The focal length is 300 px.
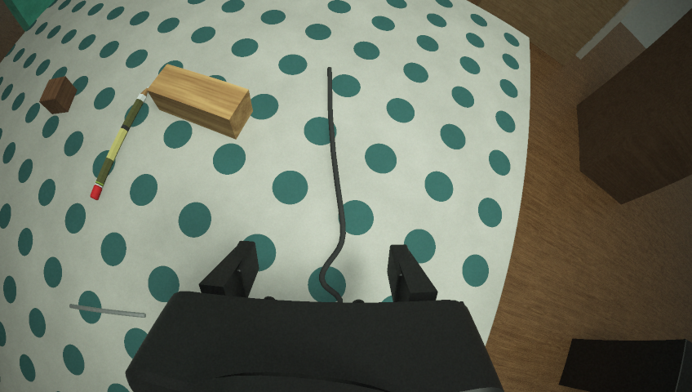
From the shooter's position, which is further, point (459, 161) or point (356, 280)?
point (459, 161)

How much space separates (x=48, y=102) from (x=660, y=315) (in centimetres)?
280.7

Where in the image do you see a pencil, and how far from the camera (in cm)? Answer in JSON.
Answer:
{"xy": [117, 145], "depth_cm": 20.5}

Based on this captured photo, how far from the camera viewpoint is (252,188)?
0.221m

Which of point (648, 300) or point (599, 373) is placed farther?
point (648, 300)

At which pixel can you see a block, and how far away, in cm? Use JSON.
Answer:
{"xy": [201, 100], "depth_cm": 20.3}

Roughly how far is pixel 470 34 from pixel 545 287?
115.8 cm

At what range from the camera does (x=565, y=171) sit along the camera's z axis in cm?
125.0

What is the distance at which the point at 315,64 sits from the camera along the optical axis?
10.47 inches

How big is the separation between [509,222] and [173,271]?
286mm

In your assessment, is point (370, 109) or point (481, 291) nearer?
point (481, 291)

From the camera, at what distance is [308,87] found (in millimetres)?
257

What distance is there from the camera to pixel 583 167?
1.242m

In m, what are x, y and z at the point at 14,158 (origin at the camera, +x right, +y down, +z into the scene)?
(-0.370, -0.042, 0.183)

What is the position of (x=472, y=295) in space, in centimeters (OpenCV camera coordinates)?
(10.3, 8.1, 22.2)

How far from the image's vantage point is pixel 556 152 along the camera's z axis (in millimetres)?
1275

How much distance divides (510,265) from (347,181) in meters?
1.075

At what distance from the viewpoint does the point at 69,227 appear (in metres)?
0.182

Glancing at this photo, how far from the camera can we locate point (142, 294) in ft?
0.596
